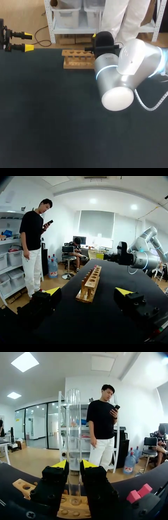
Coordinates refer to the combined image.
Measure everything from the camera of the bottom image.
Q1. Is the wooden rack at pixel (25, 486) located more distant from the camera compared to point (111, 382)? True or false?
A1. false

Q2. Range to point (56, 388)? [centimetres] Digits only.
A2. 228.4

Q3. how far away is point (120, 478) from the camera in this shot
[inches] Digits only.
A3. 46.6

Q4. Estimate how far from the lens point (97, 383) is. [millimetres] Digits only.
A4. 1673

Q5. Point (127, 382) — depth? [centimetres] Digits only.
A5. 157.4

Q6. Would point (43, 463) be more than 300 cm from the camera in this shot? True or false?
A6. false

